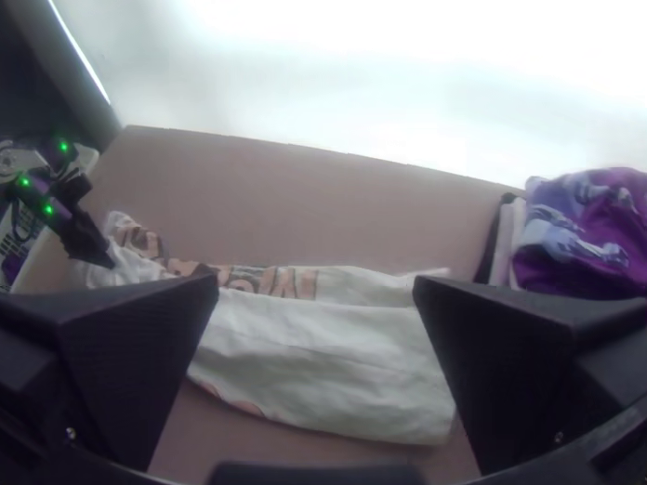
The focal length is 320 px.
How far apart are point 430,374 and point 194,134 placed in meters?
0.620

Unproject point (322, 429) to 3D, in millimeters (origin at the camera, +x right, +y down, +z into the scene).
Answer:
(-1, 209, 310)

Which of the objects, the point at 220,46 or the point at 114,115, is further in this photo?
the point at 114,115

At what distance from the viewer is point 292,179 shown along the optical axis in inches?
19.51

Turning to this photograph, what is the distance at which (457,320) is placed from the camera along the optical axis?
8.1cm

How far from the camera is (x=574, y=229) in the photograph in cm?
22.7

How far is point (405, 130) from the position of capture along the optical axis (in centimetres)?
54.1

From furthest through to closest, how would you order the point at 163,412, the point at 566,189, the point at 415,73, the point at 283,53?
the point at 283,53 > the point at 415,73 > the point at 566,189 > the point at 163,412

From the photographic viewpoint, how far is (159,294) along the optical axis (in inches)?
2.80

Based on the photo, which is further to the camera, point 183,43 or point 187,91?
point 187,91

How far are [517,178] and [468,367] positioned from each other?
0.555 m

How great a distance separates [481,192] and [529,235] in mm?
192

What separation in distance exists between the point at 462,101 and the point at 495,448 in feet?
1.660

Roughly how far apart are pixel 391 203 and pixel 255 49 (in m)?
0.380

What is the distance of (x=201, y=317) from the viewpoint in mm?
95

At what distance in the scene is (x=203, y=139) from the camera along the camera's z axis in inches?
23.55

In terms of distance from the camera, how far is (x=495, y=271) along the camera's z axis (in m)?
0.324

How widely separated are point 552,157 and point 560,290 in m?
0.350

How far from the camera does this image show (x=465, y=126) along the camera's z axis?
480 millimetres

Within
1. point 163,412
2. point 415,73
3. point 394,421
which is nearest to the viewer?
point 163,412

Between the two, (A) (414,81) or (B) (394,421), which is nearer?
(B) (394,421)

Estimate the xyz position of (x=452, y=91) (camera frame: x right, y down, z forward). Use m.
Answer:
(0.207, -0.234, 0.436)

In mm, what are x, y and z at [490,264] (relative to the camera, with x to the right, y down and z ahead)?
(197, 31, 343)
